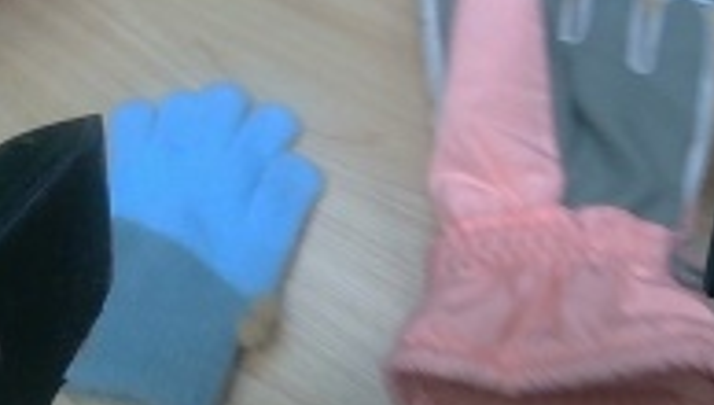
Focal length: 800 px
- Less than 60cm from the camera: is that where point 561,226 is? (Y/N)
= Y
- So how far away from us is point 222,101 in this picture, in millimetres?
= 319
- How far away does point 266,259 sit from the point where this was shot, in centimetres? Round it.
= 28
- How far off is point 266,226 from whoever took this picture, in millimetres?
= 284
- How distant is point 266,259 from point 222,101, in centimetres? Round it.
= 8
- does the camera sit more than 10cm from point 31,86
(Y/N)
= Y
